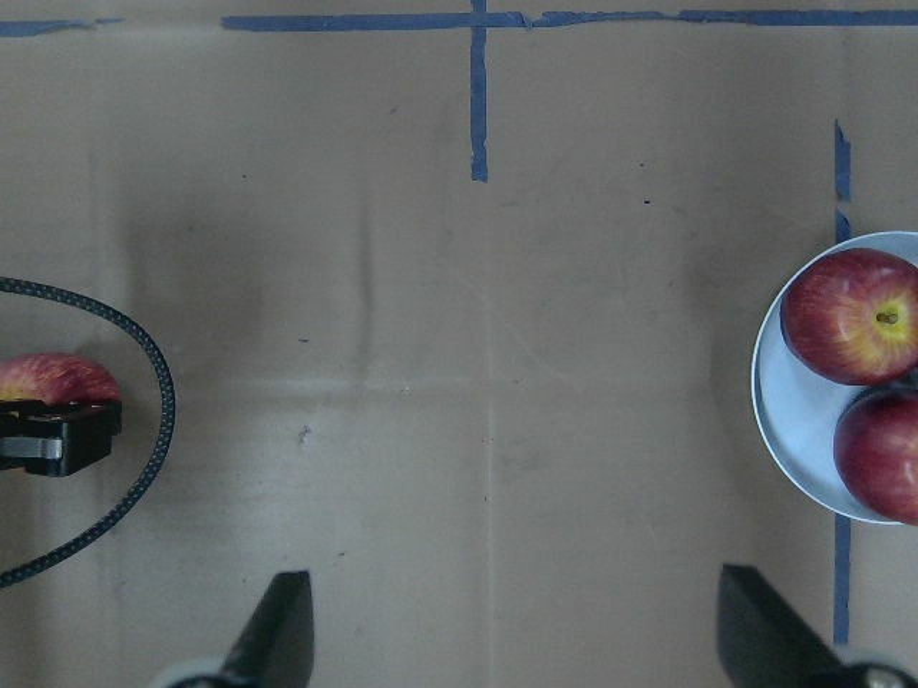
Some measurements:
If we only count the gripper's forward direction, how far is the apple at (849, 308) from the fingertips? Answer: Approximately 20.4cm
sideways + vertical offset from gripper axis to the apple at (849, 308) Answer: Right: 19.7cm; up: 5.9cm
